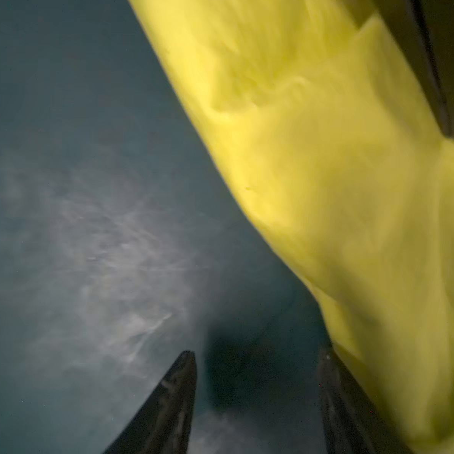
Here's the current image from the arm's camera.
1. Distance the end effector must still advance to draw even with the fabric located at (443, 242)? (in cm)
2.8 cm
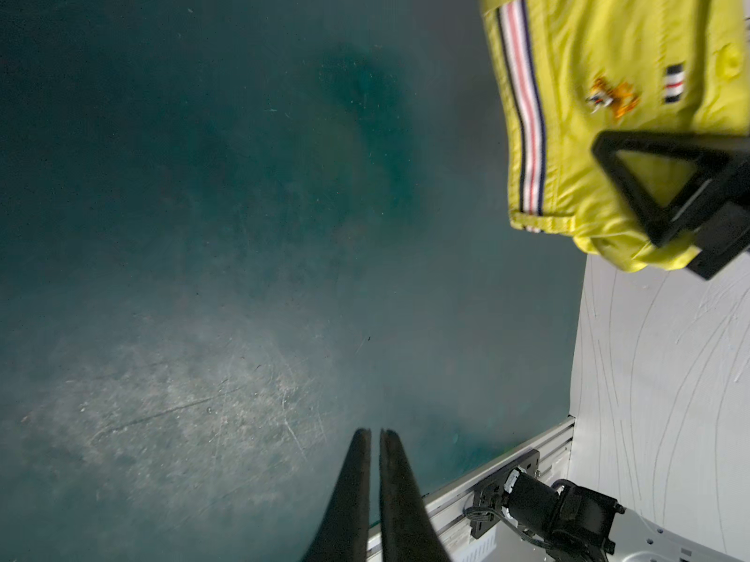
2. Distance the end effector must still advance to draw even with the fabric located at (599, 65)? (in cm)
18.4 cm
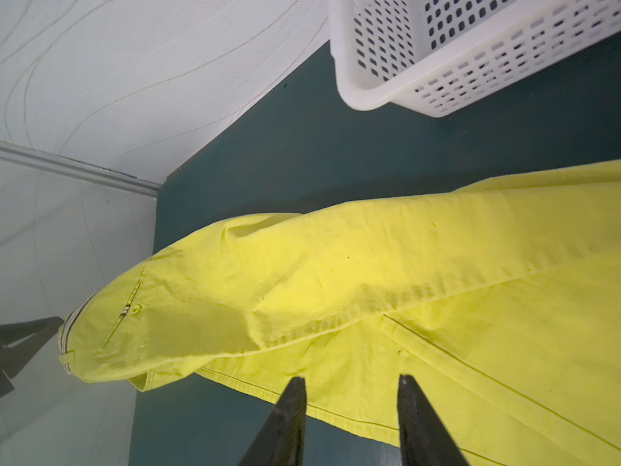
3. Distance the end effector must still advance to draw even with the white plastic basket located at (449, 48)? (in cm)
12.8 cm
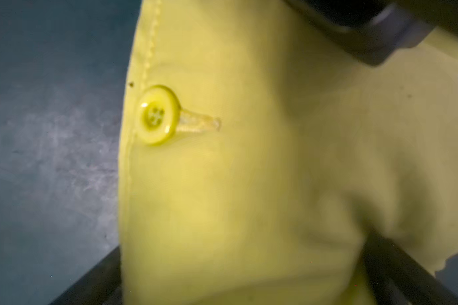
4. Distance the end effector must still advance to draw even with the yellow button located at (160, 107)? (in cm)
1.6 cm
